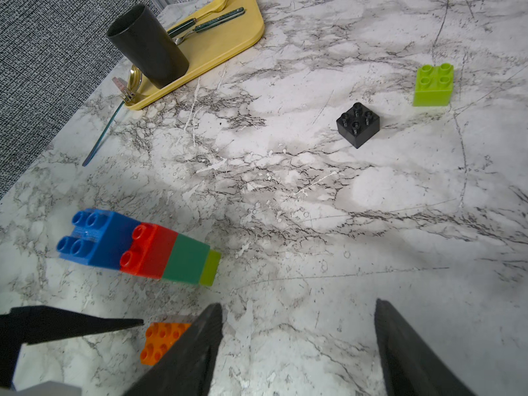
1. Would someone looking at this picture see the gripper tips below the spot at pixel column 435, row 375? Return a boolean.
False.
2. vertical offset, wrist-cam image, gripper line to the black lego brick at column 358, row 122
Up 0.046 metres.
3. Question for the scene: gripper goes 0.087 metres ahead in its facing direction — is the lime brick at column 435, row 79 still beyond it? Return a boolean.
True
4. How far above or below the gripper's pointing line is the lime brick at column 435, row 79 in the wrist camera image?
Up 0.083 metres.
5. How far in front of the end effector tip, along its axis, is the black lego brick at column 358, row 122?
0.168 metres.
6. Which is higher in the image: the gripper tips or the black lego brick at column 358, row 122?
The black lego brick at column 358, row 122.
